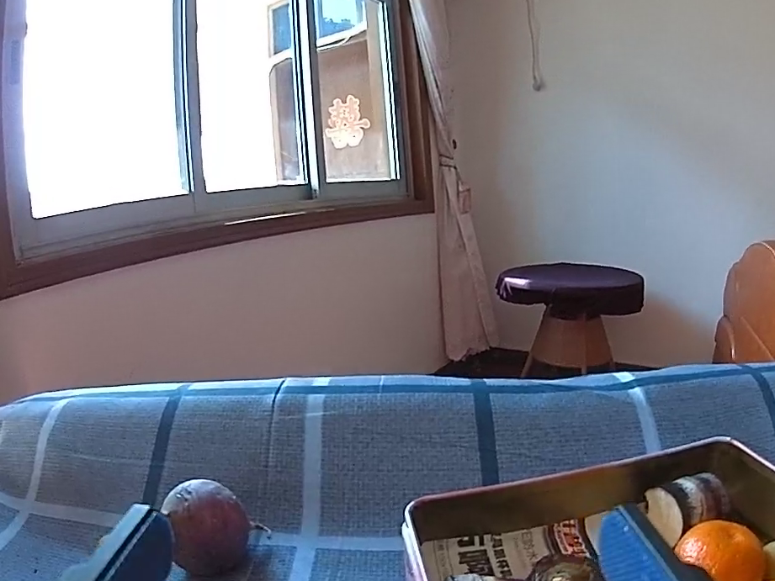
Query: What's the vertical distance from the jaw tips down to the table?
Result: 10.7 cm
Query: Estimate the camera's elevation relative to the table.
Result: 18.1 cm
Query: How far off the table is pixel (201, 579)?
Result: 0.0 cm
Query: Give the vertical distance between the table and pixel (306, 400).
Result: 6.0 cm
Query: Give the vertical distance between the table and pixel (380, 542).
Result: 0.0 cm
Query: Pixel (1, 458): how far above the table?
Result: 3.0 cm
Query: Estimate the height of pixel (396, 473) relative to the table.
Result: 2.7 cm
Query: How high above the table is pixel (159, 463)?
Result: 3.2 cm
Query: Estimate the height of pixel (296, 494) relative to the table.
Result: 1.9 cm
